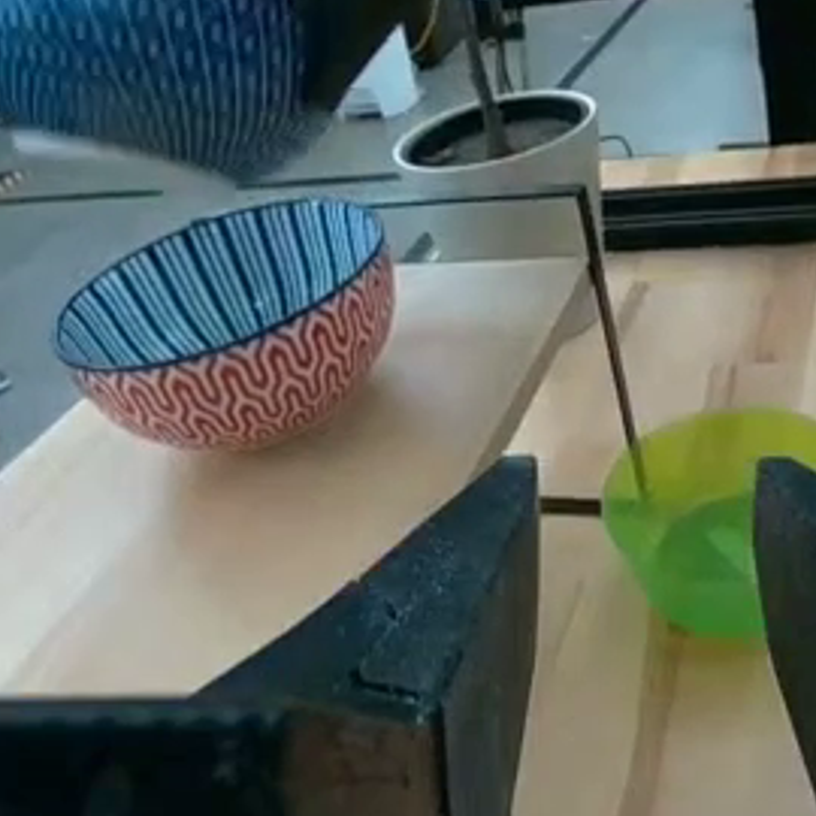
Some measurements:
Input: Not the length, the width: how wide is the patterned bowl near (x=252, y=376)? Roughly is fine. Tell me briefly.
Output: For the patterned bowl near (x=252, y=376), the width is 10 cm.
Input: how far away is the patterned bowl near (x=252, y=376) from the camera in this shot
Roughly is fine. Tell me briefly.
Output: The patterned bowl near (x=252, y=376) sits 30 cm from the camera.
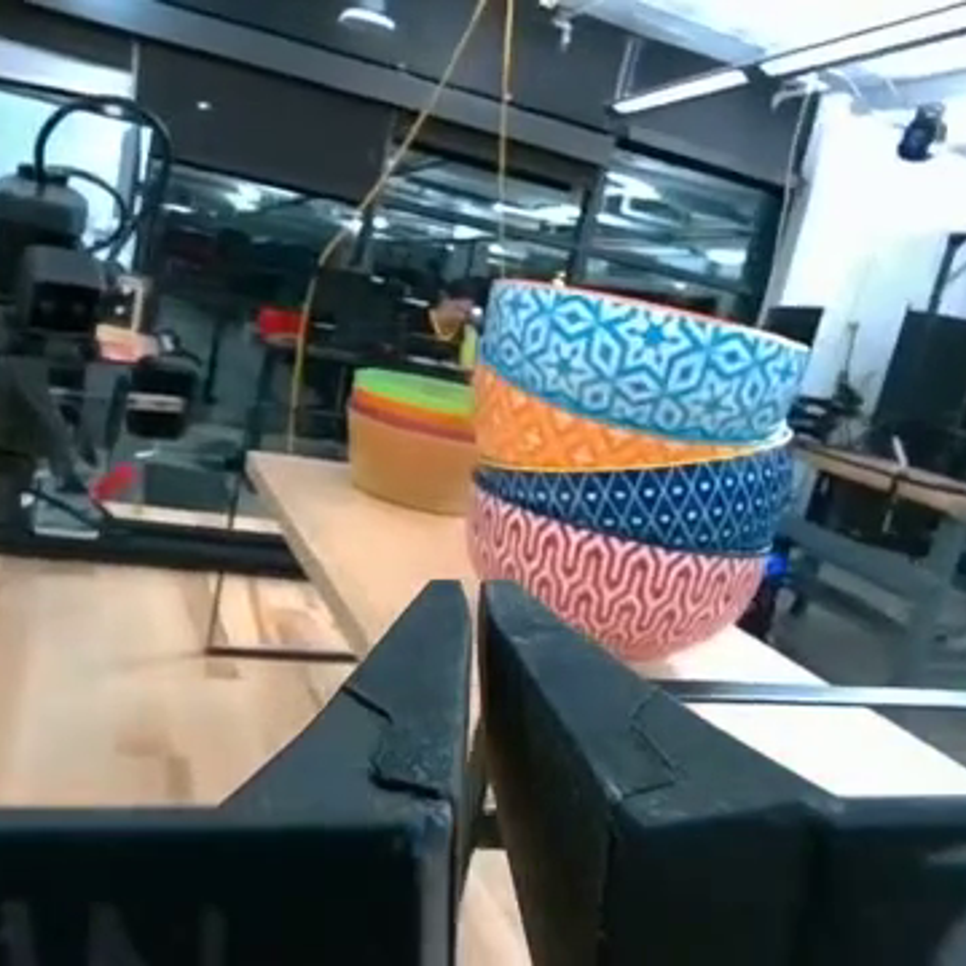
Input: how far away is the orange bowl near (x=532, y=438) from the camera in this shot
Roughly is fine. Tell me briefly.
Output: The orange bowl near (x=532, y=438) sits 30 cm from the camera.
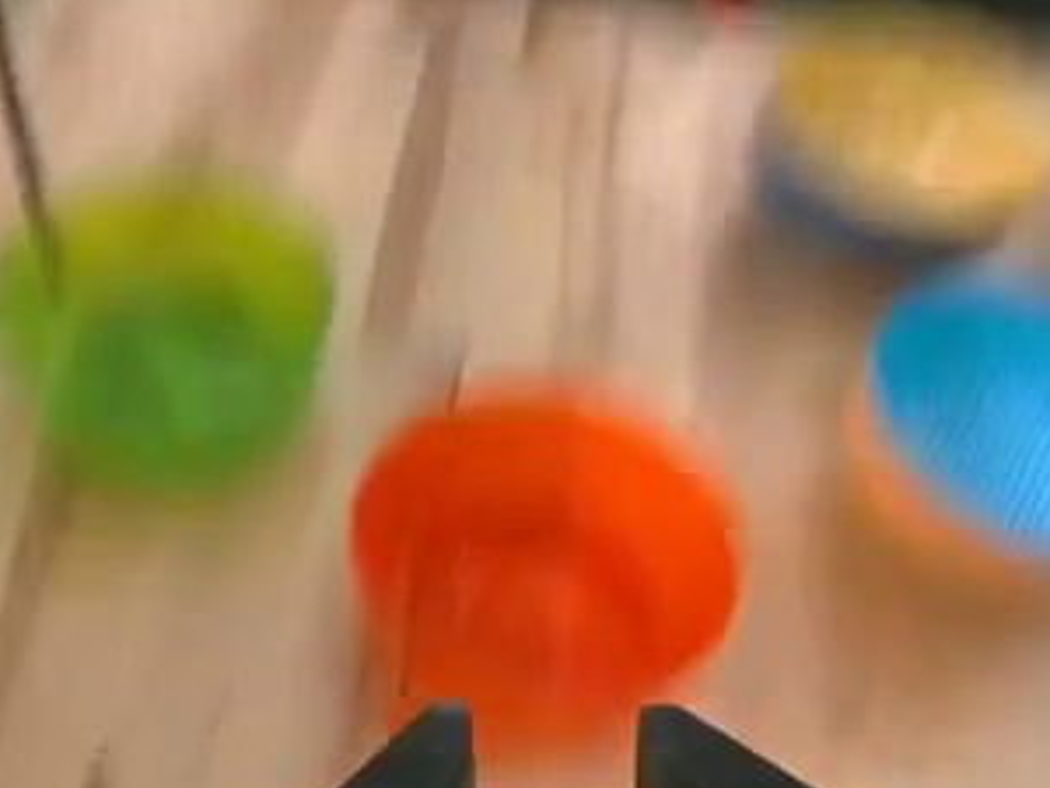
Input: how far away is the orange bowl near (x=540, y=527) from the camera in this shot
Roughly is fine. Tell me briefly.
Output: The orange bowl near (x=540, y=527) sits 39 cm from the camera.
